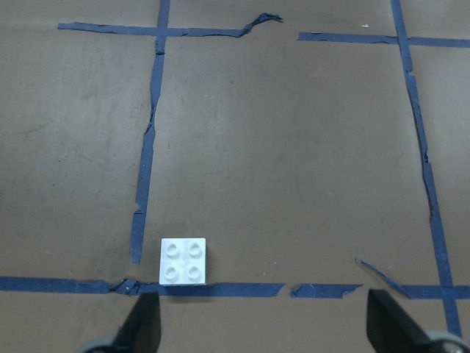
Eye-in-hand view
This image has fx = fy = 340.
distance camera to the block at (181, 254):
24.1 cm
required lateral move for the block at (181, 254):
left
